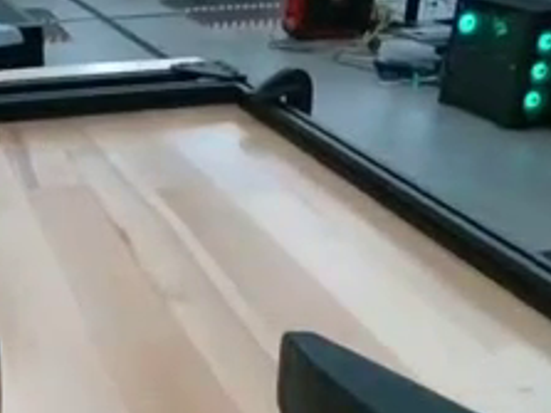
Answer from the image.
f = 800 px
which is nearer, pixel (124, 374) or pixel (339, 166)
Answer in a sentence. Pixel (124, 374) is closest.
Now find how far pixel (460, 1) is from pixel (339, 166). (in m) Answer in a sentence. My estimate is 3.077 m.
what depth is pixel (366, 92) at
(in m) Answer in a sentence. The camera is 3.809 m from pixel (366, 92).
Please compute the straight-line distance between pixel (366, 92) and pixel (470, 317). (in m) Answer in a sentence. I'd say 3.400 m.
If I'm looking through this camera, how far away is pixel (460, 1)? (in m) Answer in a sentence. The camera is 3.546 m from pixel (460, 1).
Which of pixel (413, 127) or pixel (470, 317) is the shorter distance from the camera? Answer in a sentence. It looks like pixel (470, 317) is nearer.
